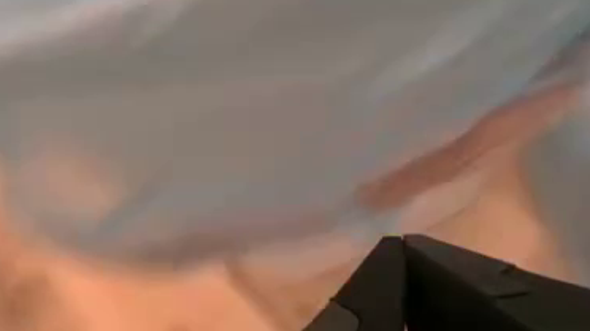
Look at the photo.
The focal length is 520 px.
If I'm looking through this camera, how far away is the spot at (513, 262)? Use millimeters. 338 millimeters
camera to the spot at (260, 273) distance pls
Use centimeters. 37.5 centimeters
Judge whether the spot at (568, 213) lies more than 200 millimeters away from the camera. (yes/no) Yes
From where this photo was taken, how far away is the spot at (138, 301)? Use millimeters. 386 millimeters
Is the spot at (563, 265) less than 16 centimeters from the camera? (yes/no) No
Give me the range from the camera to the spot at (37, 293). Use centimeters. 40.6 centimeters
